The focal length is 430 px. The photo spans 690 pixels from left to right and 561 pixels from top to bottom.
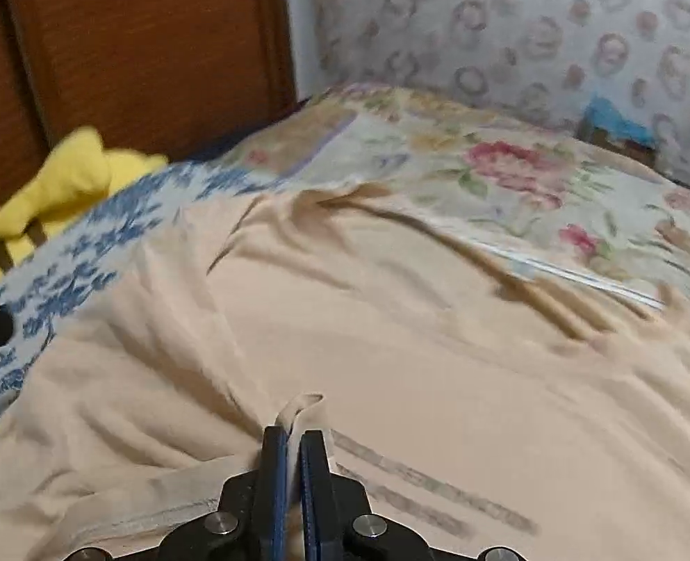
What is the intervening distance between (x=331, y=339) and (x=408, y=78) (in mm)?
1960

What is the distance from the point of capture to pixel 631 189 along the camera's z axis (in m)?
0.940

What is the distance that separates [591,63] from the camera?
4.691ft

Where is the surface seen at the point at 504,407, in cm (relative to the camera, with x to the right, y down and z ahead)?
(6.7, 5.0, 16.4)

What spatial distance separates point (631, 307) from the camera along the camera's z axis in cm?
20.8

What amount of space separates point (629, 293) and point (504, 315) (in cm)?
9.3

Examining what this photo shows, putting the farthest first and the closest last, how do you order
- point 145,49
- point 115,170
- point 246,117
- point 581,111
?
point 581,111, point 246,117, point 145,49, point 115,170

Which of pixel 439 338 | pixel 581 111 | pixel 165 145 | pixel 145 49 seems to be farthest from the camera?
pixel 581 111

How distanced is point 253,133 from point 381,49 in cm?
123.0

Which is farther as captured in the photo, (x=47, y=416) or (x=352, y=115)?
(x=352, y=115)

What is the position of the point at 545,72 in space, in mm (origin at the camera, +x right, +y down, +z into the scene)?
(886, -908, 1557)

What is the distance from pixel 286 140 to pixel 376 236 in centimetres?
74.7

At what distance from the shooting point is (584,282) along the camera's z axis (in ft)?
0.730

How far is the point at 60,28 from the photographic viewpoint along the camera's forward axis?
20.91 inches

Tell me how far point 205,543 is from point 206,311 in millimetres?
130

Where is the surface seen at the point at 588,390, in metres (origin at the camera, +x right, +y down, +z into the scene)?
(0.113, 0.046, 0.168)

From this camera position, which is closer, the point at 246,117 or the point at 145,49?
the point at 145,49

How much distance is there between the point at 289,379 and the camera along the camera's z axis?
0.177 metres

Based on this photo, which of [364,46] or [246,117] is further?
[364,46]

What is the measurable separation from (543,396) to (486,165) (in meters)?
0.895

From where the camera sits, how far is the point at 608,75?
55.90 inches

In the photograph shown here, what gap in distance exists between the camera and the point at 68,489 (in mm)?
116

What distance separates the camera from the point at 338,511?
7.9 cm
